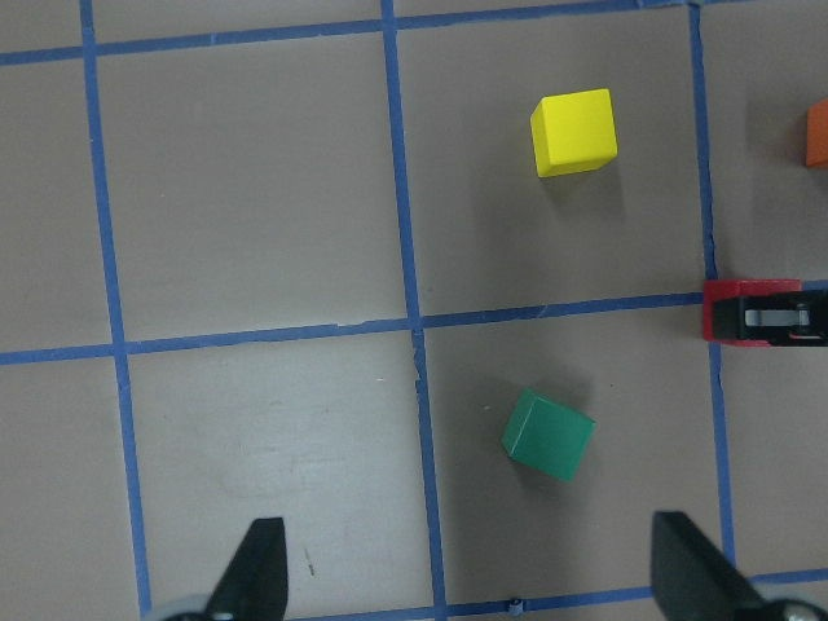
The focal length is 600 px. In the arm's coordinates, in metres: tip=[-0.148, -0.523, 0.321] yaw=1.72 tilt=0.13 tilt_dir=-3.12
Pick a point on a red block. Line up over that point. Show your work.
Red block: at (717, 290)
Where the gripper would land: (430, 389)
Error right in the picture ≈ 0.224 m
Error up in the picture ≈ 0.076 m
Picture right, in the arm's axes = (cos(yaw), sin(yaw)) = (cos(1.72), sin(1.72)) = (-0.149, 0.989)
Picture up, in the arm's axes = (-sin(yaw), cos(yaw)) = (-0.989, -0.149)
Move = error right × picture right + error up × picture up = 0.224 × (-0.149, 0.989) + 0.076 × (-0.989, -0.149) = (-0.109, 0.210) m
Target = tip + move = (-0.148, -0.523) + (-0.109, 0.210) = (-0.257, -0.313) m
Distance to move = √((-0.109)² + 0.210²) = 0.237 m
Lined up before the move (within 0.02 m)? 0.237 ≥ 0.02, so no
